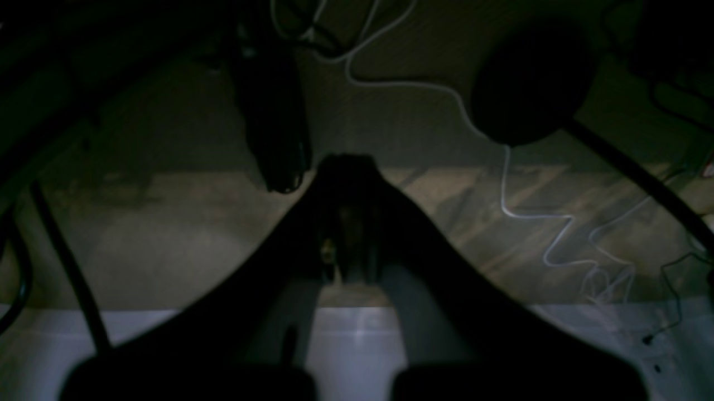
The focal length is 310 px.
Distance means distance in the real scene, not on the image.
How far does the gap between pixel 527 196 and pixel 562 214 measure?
106 millimetres

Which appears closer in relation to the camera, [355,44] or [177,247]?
[355,44]

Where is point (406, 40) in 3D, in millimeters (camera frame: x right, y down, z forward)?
(72, -238, 451)

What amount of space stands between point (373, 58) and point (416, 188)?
257mm

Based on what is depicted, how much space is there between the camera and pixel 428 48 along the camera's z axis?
0.459 metres

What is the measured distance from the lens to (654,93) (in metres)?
0.512

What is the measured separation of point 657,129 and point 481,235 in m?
0.368

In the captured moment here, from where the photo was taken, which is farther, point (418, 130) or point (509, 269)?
point (509, 269)

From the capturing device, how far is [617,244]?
718 millimetres

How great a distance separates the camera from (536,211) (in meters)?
0.651

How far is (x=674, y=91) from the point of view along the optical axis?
51.3 centimetres

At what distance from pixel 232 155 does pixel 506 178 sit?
52.0 centimetres

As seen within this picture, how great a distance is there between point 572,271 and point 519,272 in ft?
0.461

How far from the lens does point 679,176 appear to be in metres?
0.612

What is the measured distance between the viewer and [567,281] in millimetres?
789

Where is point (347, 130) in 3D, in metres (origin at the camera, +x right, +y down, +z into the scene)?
(-0.018, -0.122, 0.530)

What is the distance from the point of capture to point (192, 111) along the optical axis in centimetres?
49.6

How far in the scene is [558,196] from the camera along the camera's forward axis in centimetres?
63.1

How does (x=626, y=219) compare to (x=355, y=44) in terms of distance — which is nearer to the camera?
(x=355, y=44)

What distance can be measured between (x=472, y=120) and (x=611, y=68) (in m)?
0.226

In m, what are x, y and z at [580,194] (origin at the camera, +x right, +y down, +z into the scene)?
(0.462, -0.013, 0.632)
